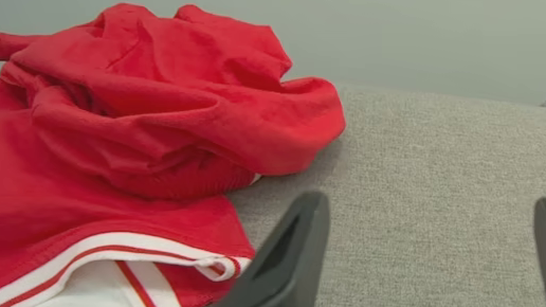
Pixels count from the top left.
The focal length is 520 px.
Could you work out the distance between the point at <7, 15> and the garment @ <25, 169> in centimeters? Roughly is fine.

~50 cm.

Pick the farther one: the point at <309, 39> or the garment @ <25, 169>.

The point at <309, 39>.

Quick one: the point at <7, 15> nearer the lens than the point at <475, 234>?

Nope.

